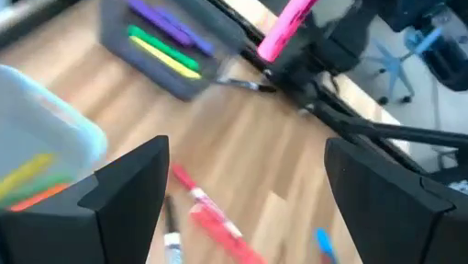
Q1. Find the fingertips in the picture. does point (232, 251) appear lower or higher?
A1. lower

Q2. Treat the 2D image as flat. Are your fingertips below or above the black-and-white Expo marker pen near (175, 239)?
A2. above

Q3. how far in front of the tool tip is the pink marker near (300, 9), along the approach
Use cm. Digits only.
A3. 13.9

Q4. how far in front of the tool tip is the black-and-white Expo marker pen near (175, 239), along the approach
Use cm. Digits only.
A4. 18.8

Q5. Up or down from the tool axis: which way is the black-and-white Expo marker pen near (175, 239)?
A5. down

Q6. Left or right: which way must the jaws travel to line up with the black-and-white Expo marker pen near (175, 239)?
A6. left

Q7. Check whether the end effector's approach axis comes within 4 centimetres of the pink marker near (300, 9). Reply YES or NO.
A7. NO

